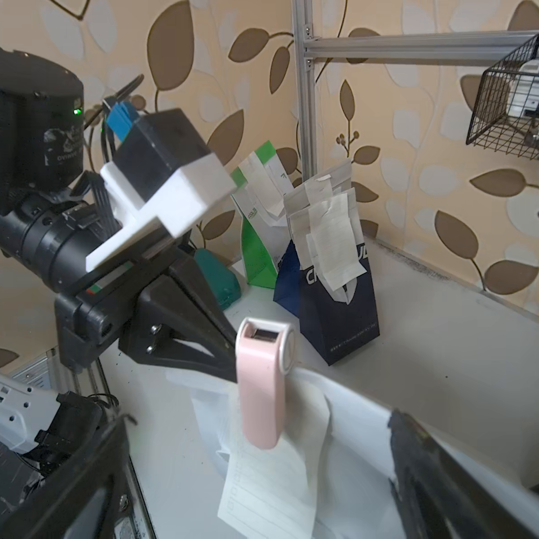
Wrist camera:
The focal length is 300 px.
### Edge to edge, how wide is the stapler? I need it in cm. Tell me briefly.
Close to 2.7 centimetres.

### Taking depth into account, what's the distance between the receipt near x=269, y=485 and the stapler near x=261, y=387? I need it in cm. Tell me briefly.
Somewhere around 9.4 centimetres.

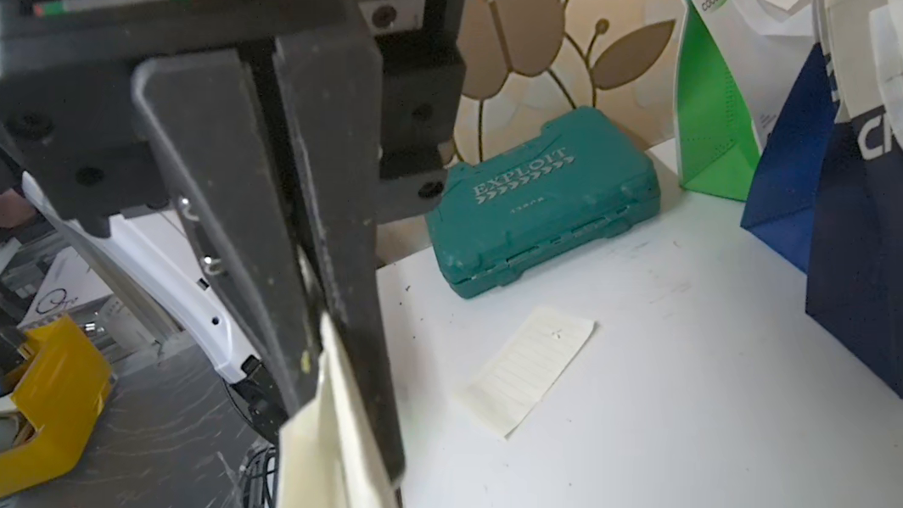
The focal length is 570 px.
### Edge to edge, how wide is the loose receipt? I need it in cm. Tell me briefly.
Close to 6.1 centimetres.

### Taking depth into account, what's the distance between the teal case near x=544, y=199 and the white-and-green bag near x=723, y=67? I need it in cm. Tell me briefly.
Somewhere around 19.6 centimetres.

